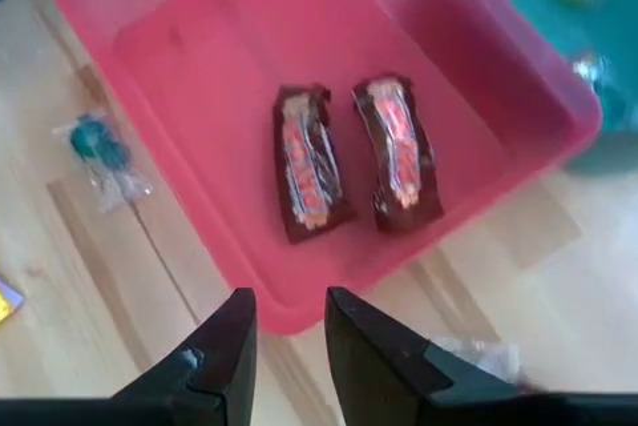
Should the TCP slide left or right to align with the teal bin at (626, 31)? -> right
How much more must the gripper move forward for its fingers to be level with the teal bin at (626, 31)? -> approx. 18.9 centimetres
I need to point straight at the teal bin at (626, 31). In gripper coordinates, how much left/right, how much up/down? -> 20.8 centimetres right, 8.1 centimetres up
